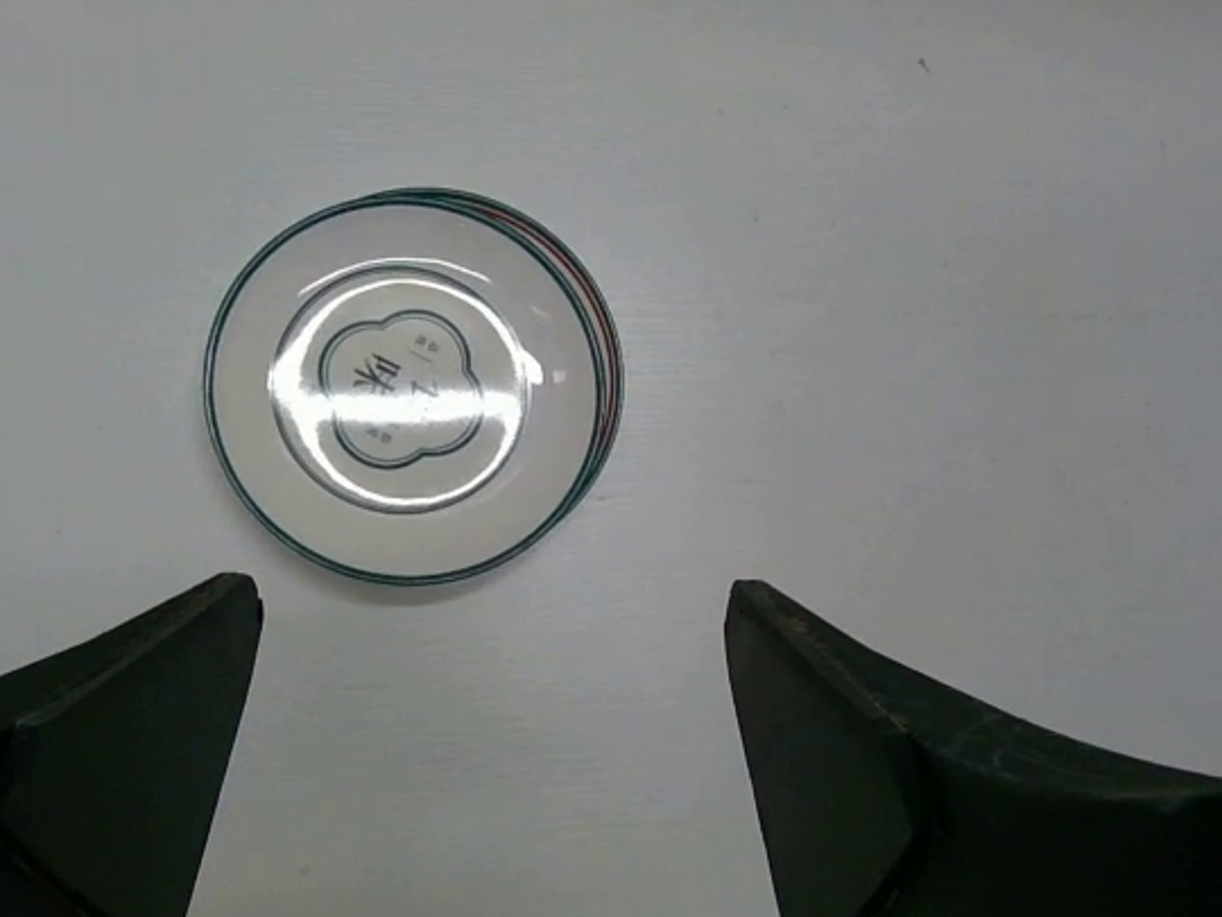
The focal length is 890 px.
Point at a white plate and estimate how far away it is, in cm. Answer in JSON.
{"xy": [408, 410], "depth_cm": 41.1}
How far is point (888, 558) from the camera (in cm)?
44.9
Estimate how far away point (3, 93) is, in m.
0.41
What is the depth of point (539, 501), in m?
0.41
